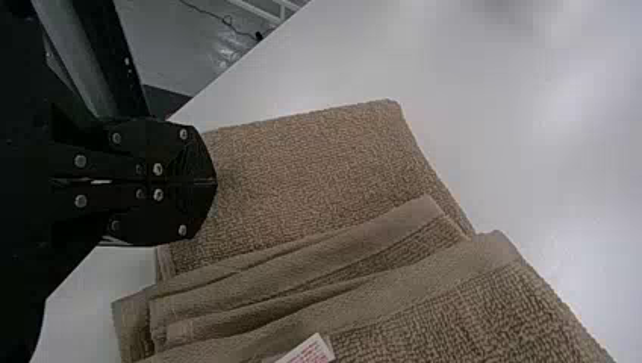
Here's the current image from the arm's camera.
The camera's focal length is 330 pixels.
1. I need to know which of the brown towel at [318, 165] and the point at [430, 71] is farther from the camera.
The point at [430, 71]
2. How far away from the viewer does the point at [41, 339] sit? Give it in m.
Approximately 0.148m
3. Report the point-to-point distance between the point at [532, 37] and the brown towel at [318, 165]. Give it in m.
Approximately 0.364m
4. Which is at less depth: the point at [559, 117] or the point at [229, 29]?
The point at [559, 117]
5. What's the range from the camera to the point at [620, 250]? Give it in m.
Approximately 0.238m
